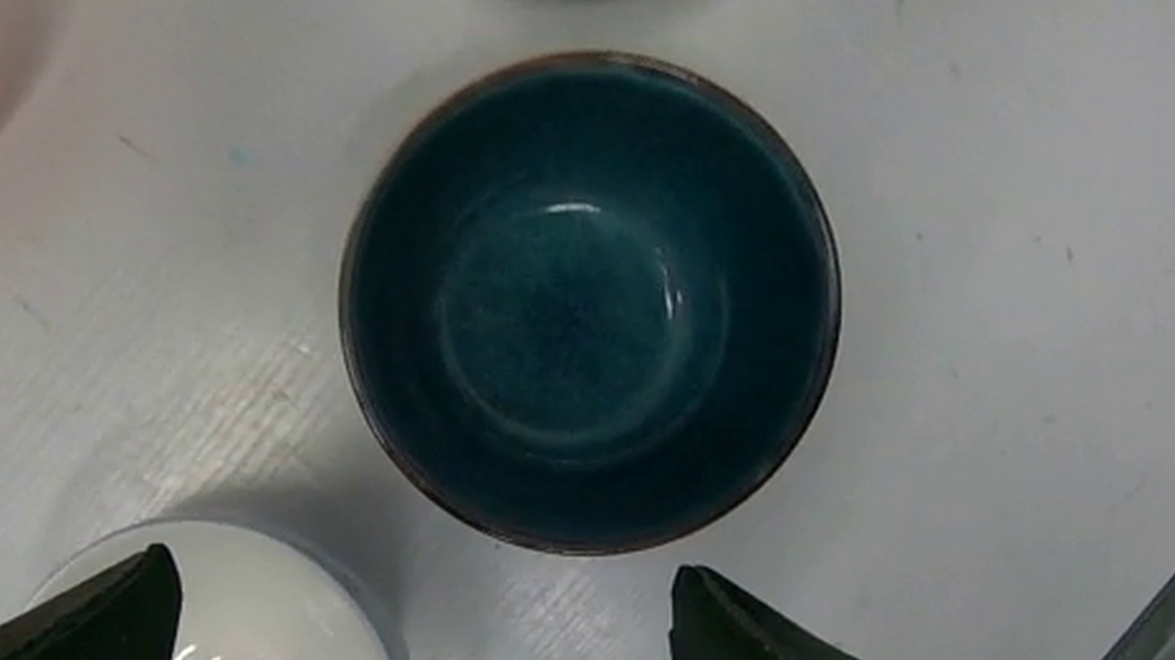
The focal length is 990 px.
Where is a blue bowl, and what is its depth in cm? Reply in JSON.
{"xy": [592, 276], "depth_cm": 33.2}
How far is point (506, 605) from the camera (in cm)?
34.8
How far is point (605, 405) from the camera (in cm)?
33.6
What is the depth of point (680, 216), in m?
0.316
